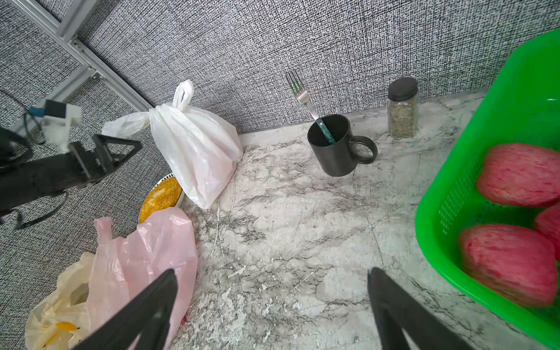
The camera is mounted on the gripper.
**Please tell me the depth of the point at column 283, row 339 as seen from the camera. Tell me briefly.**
31.9 cm, roughly.

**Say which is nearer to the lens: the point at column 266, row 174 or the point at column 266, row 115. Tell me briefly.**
The point at column 266, row 174 is closer.

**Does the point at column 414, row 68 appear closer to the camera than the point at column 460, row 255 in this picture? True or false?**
false

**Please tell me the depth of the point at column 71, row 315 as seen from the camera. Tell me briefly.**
Roughly 39.1 cm from the viewpoint.

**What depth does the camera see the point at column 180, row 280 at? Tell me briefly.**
About 41.9 cm.

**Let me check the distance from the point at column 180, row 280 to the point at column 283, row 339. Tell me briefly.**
It comes to 24.0 cm.

